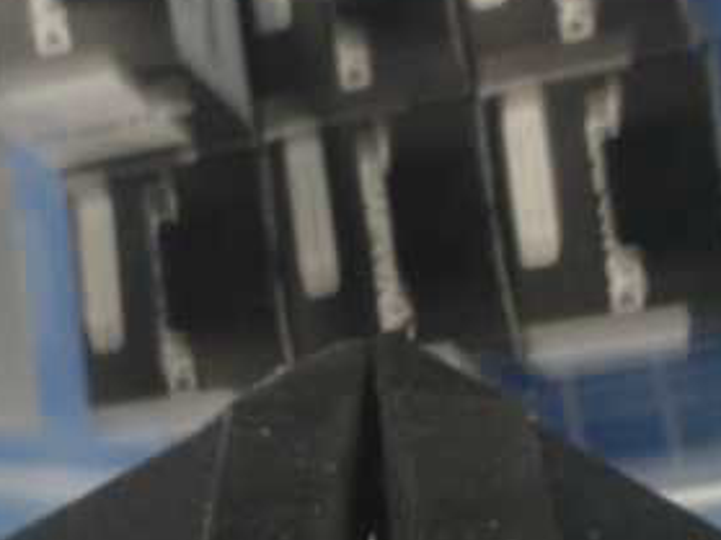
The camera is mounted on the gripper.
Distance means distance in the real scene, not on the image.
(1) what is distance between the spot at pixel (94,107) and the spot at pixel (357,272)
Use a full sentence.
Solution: distance from the spot at pixel (94,107) to the spot at pixel (357,272) is roughly 6.8 centimetres
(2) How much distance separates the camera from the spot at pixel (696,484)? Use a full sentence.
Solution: The range from the camera to the spot at pixel (696,484) is 40.3 centimetres.
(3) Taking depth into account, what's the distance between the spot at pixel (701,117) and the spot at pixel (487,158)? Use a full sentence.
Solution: A string stretched from the spot at pixel (701,117) to the spot at pixel (487,158) would measure 4.6 centimetres.
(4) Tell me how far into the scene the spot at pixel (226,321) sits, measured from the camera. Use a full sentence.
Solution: The scene depth at the spot at pixel (226,321) is 37.4 centimetres.
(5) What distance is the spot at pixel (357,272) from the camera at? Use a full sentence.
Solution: The estimated depth of the spot at pixel (357,272) from the camera is 37.1 centimetres.
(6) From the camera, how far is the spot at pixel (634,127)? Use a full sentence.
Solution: Relative to the camera, the spot at pixel (634,127) sits at a depth of 36.5 centimetres.
